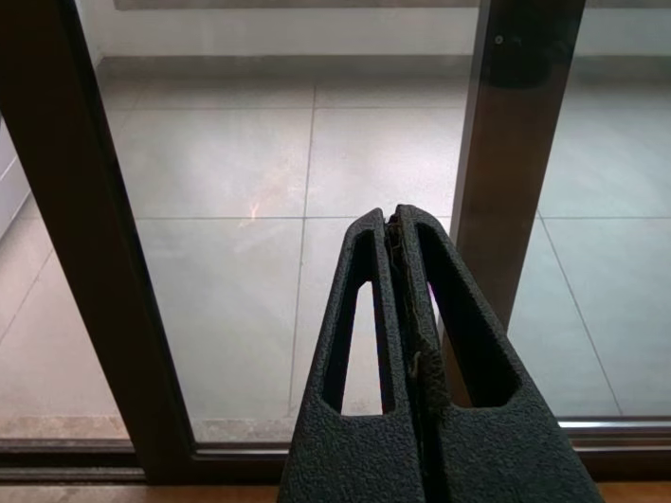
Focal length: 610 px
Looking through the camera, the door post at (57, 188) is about 592 mm away.
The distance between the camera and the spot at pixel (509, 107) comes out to 525 mm.
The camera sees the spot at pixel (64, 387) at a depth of 1131 mm.
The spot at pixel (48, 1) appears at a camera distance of 474 mm.
